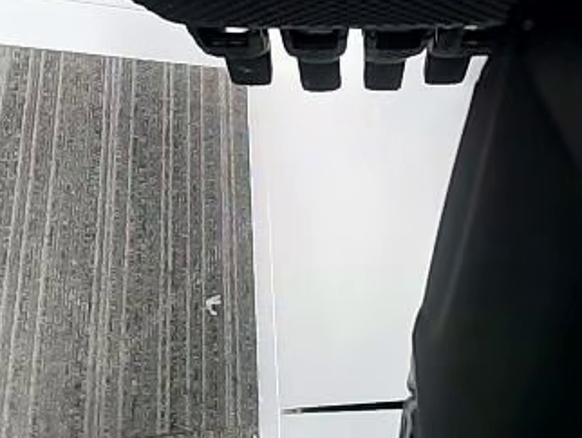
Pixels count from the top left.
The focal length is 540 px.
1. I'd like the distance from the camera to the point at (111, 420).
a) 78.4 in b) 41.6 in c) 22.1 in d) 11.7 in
c
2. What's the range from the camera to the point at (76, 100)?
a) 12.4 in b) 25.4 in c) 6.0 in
b
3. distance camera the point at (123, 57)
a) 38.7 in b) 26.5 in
b
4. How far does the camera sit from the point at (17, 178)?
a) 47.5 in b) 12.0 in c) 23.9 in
c
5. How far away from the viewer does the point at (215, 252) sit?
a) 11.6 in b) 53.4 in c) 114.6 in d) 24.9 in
d
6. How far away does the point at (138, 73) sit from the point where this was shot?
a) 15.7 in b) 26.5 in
b
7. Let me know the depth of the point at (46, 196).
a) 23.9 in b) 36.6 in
a
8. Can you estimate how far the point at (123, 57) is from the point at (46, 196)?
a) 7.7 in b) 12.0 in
a
